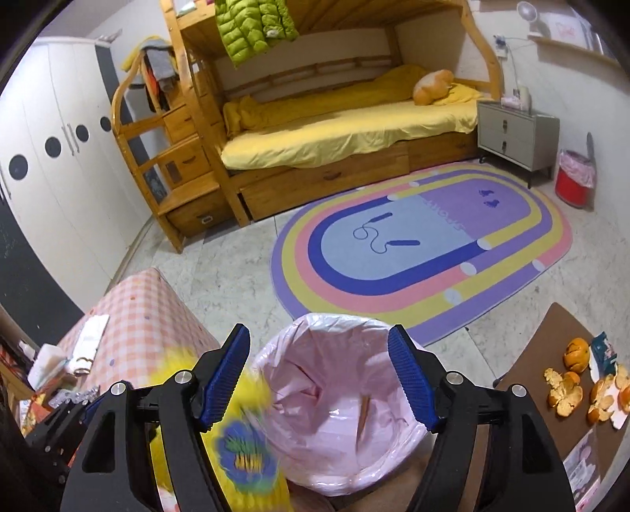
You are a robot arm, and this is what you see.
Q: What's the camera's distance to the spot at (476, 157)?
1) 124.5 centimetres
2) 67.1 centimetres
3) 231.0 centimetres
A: 1)
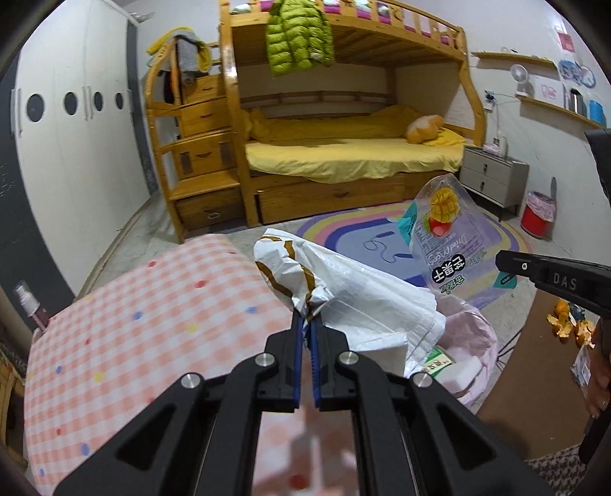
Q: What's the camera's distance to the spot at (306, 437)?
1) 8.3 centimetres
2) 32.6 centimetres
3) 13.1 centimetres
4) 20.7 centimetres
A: 3)
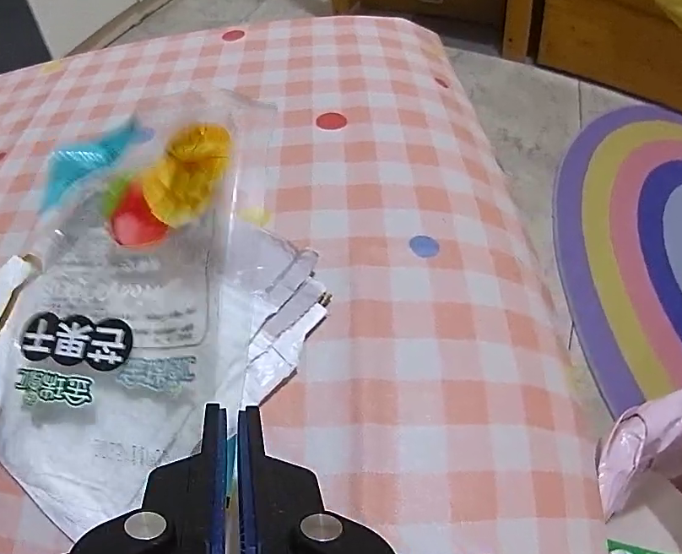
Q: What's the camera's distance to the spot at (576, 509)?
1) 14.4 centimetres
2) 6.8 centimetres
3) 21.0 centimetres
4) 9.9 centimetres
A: 1)
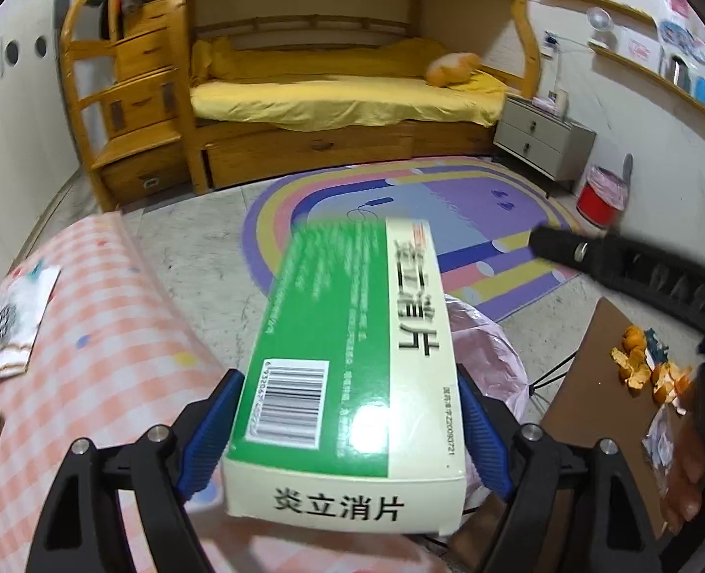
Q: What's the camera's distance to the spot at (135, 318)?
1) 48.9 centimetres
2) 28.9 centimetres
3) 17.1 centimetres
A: 3)
